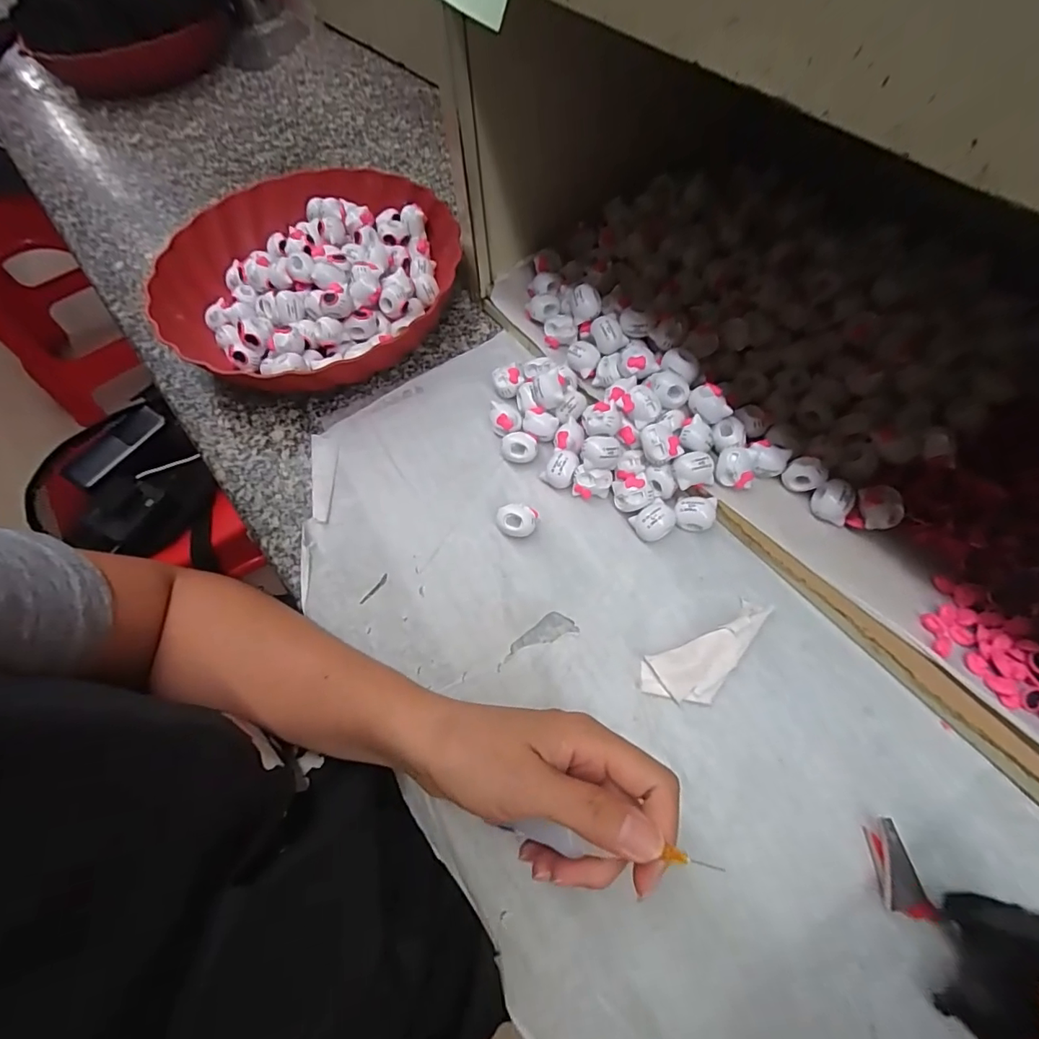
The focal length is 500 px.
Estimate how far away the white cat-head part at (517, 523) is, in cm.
32.2
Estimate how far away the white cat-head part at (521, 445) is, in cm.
35.1
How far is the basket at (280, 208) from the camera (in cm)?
40.9
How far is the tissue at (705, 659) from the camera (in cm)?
27.8
